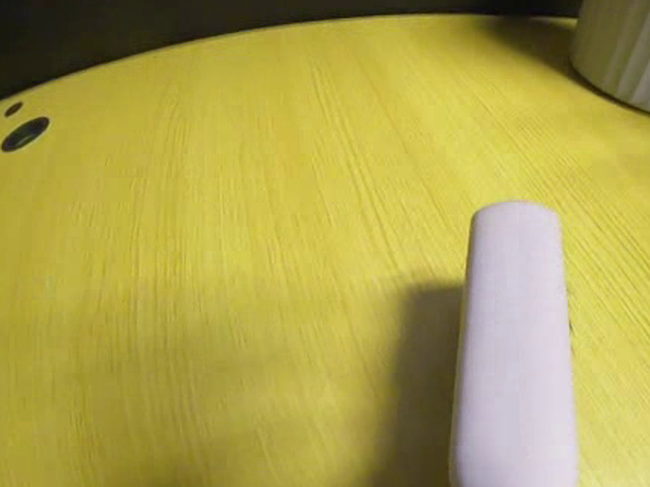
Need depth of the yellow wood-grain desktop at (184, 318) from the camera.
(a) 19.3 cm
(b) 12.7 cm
(a) 19.3 cm
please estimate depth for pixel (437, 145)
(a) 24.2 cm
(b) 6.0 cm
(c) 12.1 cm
(a) 24.2 cm
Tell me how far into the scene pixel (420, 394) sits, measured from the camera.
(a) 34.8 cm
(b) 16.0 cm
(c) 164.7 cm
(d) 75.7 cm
(b) 16.0 cm
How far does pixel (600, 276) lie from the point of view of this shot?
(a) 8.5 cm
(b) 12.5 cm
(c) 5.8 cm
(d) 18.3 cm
(d) 18.3 cm
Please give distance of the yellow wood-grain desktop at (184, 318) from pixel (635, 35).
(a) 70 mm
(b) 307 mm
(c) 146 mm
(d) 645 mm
(b) 307 mm
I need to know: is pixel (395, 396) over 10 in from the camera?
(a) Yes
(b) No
(b) No
